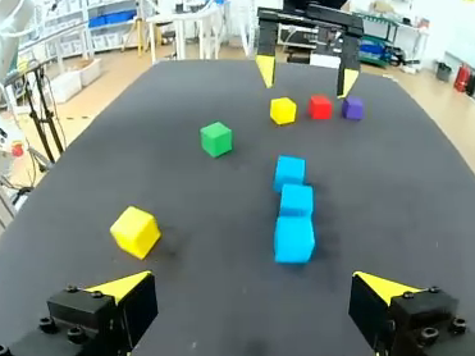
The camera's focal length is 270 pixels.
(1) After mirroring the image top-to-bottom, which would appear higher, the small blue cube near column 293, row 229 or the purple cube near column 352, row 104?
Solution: the small blue cube
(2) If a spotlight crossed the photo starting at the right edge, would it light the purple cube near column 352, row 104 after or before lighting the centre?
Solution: before
